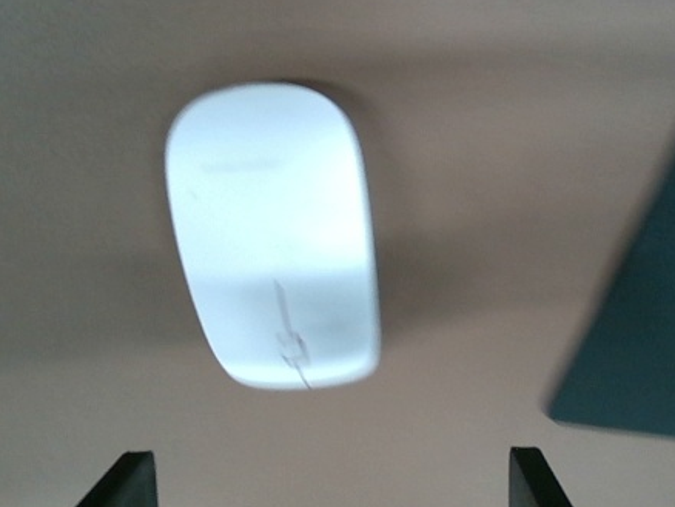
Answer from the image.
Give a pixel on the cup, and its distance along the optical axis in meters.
no cup in view
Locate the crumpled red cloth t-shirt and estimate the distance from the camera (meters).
can't see any crumpled red cloth t-shirt
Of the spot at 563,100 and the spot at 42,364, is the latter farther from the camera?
yep
